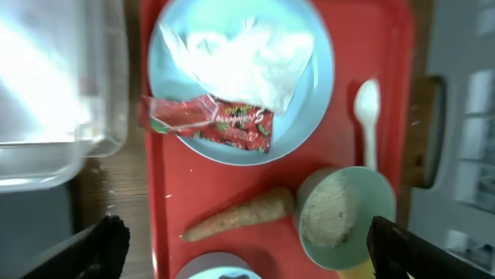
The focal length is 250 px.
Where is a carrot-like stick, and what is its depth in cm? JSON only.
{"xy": [240, 217], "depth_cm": 26.1}
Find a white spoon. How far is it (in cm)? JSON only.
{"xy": [367, 116], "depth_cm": 29.8}
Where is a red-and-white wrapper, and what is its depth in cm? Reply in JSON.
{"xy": [216, 122], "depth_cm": 24.7}
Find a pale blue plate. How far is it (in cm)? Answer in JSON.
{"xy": [309, 101], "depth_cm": 27.8}
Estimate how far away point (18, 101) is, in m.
0.209
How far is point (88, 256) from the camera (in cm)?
7.4
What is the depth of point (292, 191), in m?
0.299
